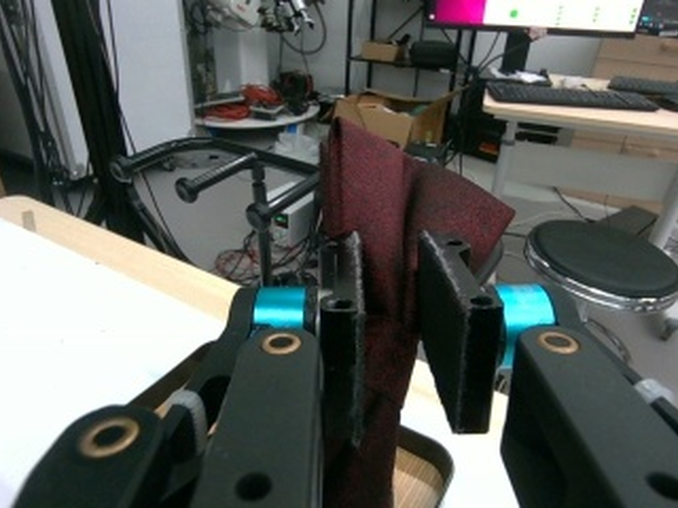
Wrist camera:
Prompt: Which one is less deep in the scene, the point at (350, 75) or the point at (94, 255)?
Response: The point at (94, 255).

Prompt: How much distance lies between the point at (30, 255) and the point at (350, 75), point to point?
Response: 301 cm.

Prompt: camera distance: the point at (437, 32) less than the point at (668, 333)? Answer yes or no.
Response: No.

Prompt: Could you figure out which of the point at (123, 62) and the point at (119, 293) is farther away?
Response: The point at (123, 62).

Prompt: Would you say the point at (30, 255) sits under 20 cm away from the camera? Answer yes or no.
Response: No.

